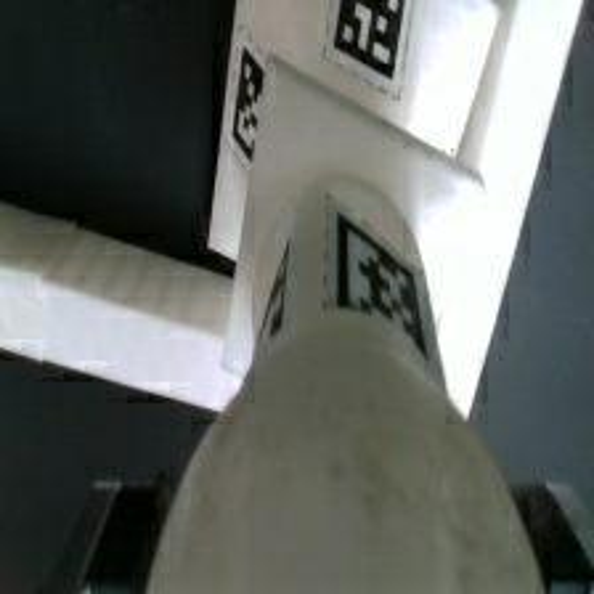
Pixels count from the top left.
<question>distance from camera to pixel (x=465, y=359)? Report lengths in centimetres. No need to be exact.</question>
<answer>17 centimetres</answer>
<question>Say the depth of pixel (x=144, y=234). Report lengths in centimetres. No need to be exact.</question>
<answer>18 centimetres</answer>
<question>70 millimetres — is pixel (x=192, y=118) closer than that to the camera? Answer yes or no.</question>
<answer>no</answer>
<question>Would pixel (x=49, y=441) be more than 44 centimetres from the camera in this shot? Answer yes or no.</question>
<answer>no</answer>
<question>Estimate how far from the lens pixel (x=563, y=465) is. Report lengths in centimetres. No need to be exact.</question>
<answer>22 centimetres</answer>
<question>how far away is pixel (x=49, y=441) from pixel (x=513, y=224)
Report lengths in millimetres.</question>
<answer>223 millimetres</answer>
